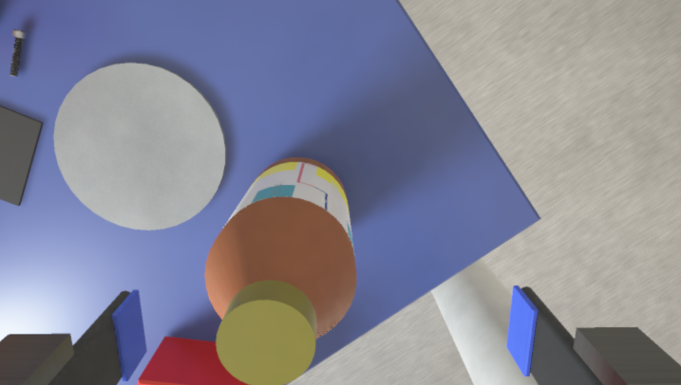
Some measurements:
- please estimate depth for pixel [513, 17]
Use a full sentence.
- Pixel [513, 17] appears at a camera distance of 96.1cm.
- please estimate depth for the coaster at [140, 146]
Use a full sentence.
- The coaster at [140, 146] appears at a camera distance of 26.4cm.
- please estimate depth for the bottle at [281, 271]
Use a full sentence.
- The bottle at [281, 271] appears at a camera distance of 15.4cm.
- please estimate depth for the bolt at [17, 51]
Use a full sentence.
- The bolt at [17, 51] appears at a camera distance of 24.9cm.
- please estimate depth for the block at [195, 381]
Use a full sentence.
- The block at [195, 381] appears at a camera distance of 26.3cm.
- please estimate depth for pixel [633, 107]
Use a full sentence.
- Pixel [633, 107] appears at a camera distance of 101.7cm.
